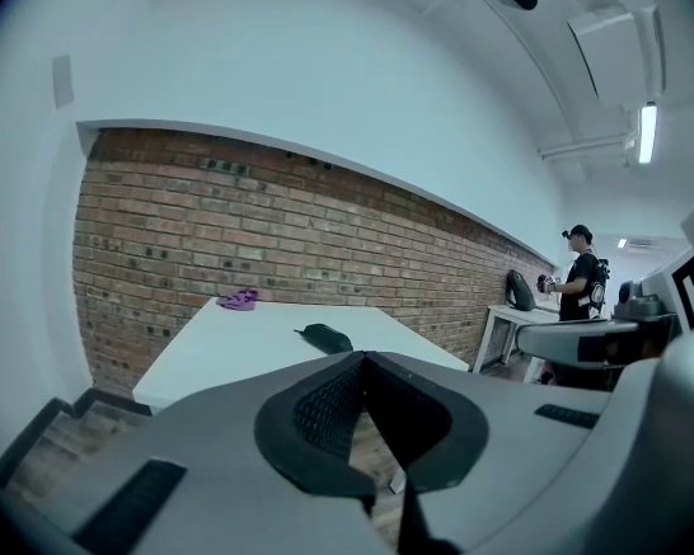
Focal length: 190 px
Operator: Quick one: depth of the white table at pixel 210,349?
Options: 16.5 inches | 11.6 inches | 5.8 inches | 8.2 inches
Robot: 16.5 inches
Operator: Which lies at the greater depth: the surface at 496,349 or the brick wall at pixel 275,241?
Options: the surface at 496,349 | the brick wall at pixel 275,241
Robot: the surface at 496,349
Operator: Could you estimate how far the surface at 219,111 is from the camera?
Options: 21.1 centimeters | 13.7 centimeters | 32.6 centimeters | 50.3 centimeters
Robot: 50.3 centimeters
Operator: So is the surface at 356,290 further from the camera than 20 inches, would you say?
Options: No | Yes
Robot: Yes
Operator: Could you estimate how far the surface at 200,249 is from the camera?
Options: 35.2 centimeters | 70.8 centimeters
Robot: 70.8 centimeters
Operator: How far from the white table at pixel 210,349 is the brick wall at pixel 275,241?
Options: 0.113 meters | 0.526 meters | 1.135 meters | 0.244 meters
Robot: 0.526 meters
